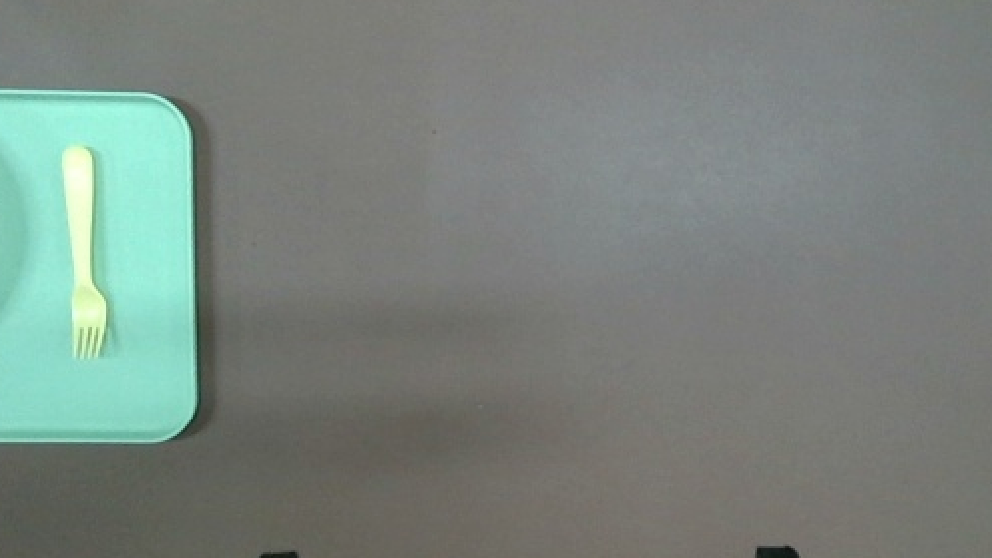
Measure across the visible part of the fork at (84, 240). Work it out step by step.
True span ≈ 15.9 cm
Opposite edges: (79, 146), (91, 357)
Apparent span = √((91 − 79)² + (357 − 146)²) = 211 px
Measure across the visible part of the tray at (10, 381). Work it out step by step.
True span ≈ 26.5 cm
Opposite edges: (68, 92), (68, 441)
Apparent span = 441 − 92 = 349 px
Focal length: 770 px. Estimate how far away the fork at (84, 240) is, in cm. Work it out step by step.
Depth = focal length × true span / apparent span = 770 × 15.9 / 211 = 58.0 cm
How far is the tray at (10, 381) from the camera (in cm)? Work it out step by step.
Depth = focal length × true span / apparent span = 770 × 26.5 / 349 = 58.5 cm
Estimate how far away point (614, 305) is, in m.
0.599
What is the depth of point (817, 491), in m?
0.616
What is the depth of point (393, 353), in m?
0.596
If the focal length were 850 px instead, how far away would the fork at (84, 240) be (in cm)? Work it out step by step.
Depth = focal length × true span / apparent span = 850 × 15.9 / 211 = 64.1 cm
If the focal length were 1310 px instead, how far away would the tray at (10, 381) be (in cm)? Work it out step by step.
Depth = focal length × true span / apparent span = 1310 × 26.5 / 349 = 99.5 cm
